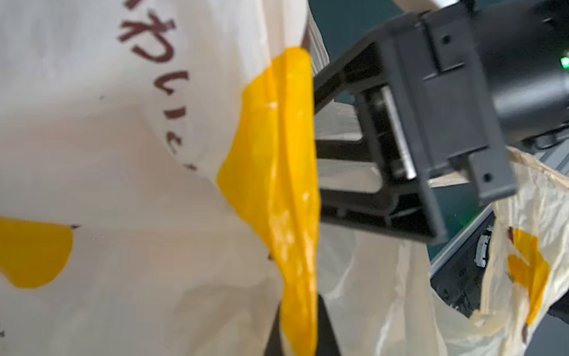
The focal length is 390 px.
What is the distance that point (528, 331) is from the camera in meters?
0.17

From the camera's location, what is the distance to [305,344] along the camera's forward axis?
3.14 inches

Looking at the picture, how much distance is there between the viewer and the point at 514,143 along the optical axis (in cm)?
16.1

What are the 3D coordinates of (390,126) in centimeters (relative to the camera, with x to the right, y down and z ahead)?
(4.0, -1.9, 14.4)

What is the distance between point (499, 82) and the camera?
0.14 metres

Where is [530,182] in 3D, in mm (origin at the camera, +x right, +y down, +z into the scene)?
(112, 1, 178)

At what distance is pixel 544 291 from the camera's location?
166 millimetres

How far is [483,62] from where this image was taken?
0.15m

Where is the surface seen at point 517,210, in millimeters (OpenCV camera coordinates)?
(106, 12, 179)

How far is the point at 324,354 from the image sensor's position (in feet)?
0.27

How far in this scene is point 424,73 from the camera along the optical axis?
0.14 meters

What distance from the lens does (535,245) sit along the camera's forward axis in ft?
0.57
